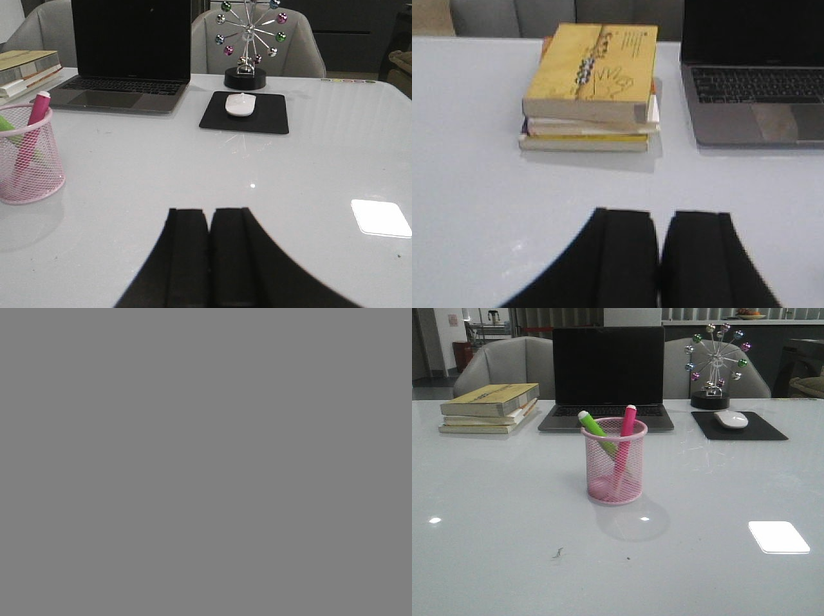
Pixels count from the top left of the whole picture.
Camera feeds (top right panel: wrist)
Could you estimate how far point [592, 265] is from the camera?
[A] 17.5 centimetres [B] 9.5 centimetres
[B] 9.5 centimetres
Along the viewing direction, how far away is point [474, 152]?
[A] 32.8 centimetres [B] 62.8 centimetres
[B] 62.8 centimetres
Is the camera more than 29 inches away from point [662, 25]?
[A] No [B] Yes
[B] Yes
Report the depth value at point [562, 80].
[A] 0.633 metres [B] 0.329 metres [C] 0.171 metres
[A] 0.633 metres
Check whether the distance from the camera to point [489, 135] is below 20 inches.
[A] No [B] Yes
[A] No
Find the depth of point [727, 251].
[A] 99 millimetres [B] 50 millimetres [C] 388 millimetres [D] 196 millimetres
[A] 99 millimetres
